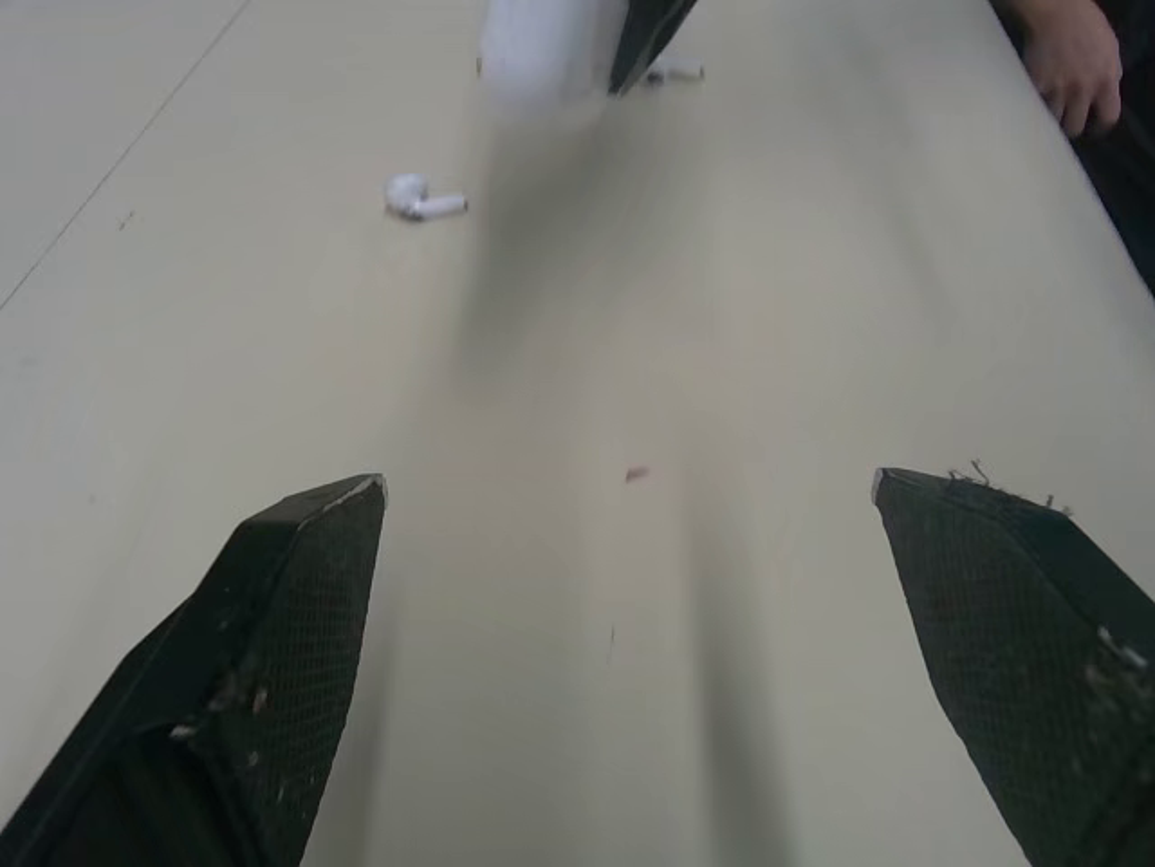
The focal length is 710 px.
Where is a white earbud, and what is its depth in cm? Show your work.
Position in the image: (406, 194)
Edges: (385, 197), (464, 197)
Size in pixels = 464 - 385 = 79 px
Physical size ≈ 3.0 cm
Depth = focal length * physical size / size in pixels = 710 * 3.0 / 79 = 27.0 cm
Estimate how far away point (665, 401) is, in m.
0.210
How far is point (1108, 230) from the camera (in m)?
0.253
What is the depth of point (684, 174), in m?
0.273
